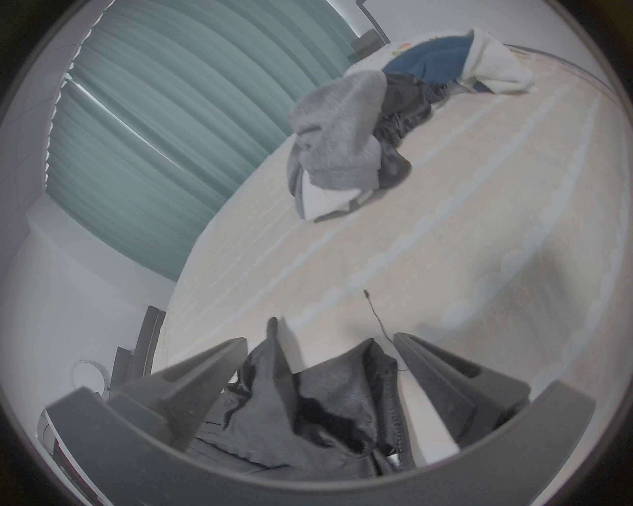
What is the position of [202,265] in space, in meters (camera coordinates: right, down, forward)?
(-0.483, 0.053, 0.648)

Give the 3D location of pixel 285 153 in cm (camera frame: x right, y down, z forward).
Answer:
(-13.5, -44.3, 68.9)

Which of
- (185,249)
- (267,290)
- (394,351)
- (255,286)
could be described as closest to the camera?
(394,351)

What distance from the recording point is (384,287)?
14.1 cm

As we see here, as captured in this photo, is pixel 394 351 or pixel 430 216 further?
pixel 430 216

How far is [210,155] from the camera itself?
1110mm

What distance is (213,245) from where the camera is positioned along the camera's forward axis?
0.680m

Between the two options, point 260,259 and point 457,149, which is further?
point 260,259

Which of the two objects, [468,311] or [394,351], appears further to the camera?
[394,351]

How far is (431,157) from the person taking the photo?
0.562 ft

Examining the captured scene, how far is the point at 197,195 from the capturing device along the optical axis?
129.6 centimetres

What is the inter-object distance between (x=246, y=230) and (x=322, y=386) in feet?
1.436

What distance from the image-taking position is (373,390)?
0.316 ft

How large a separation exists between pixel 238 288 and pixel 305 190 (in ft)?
0.749

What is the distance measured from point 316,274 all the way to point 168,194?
1.747 meters

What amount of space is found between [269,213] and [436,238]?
0.359 meters

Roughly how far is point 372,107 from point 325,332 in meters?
0.279

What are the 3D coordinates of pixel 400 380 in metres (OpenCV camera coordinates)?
(0.060, 0.091, 0.097)

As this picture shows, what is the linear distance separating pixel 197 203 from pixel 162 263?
106.7cm

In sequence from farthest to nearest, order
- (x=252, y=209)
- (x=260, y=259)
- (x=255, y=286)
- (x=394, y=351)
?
(x=252, y=209)
(x=260, y=259)
(x=255, y=286)
(x=394, y=351)

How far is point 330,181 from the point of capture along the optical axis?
0.601ft

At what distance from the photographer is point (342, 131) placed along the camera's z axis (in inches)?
6.17

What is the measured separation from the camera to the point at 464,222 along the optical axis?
0.385 feet
